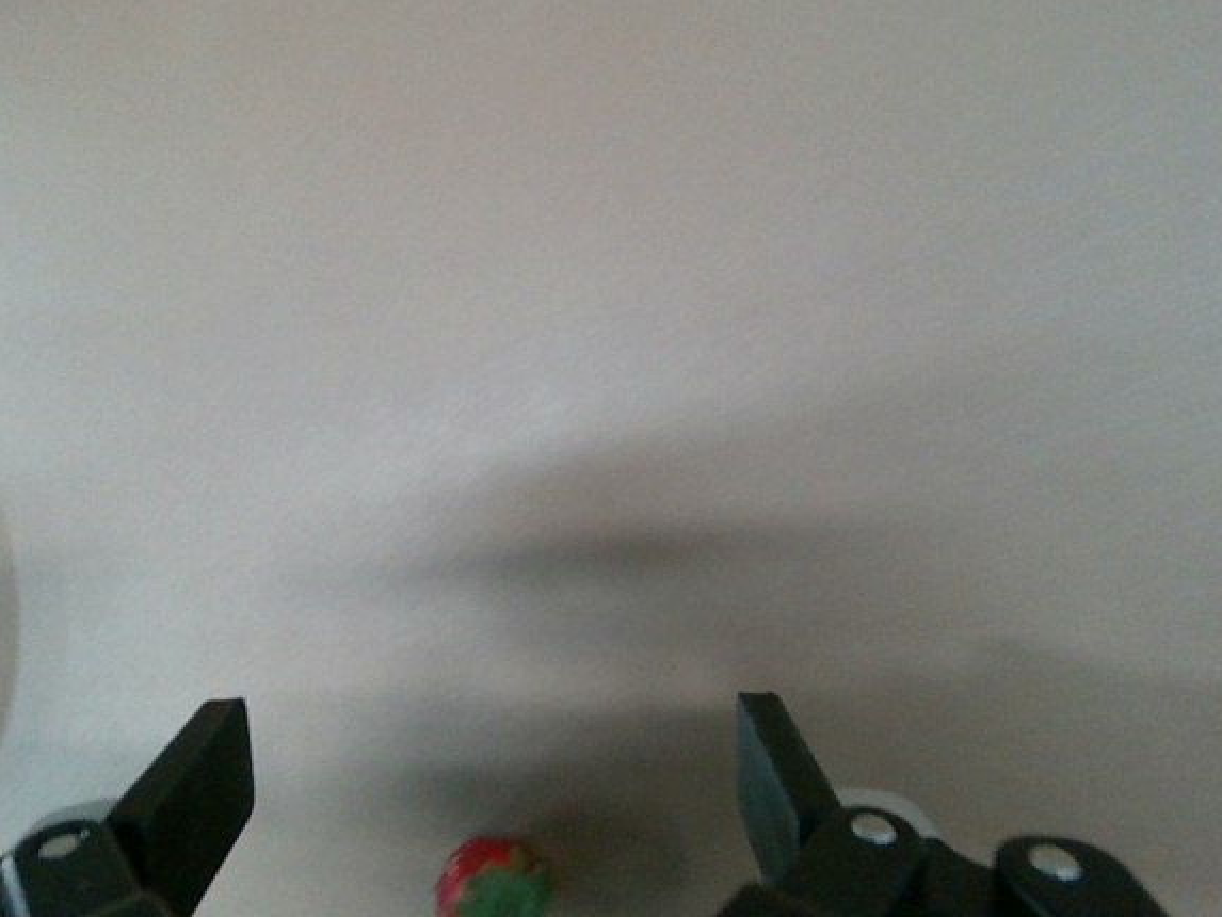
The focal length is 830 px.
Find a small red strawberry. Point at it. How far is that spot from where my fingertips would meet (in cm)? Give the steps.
Where the fingertips would meet: pixel (494, 708), depth ≈ 16.4 cm
Small red strawberry: pixel (493, 875), depth ≈ 24.1 cm
Ahead = object depth - fingertip depth = 24.1 - 16.4 = 7.7 cm
Right of the fingertips ≈ -0.6 cm
Down from the fingertips ≈ 7.7 cm
Total distance = √(ahead² + right² + down²) = √(7.7² + (-0.6)² + 7.7²) = 10.9 cm
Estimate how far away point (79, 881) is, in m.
0.096
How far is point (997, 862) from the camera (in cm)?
9.8
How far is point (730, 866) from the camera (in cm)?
21.8
